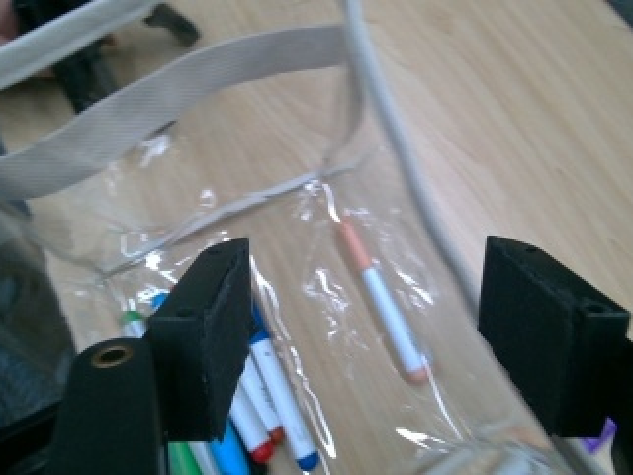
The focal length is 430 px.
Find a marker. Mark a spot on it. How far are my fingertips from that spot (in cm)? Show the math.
Where the fingertips would meet: at (363, 262), depth ≈ 11.2 cm
Marker: at (402, 335), depth ≈ 31.2 cm
Ahead = object depth - fingertip depth = 31.2 - 11.2 = 20.0 cm
Right of the fingertips ≈ 4.4 cm
Down from the fingertips ≈ 6.5 cm
Straight-line distance = √(ahead² + right² + down²) = √(20.0² + 4.4² + 6.5²) = 21.5 cm
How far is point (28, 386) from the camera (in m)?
0.34
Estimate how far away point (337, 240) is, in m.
0.35
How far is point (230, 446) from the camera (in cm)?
26.9
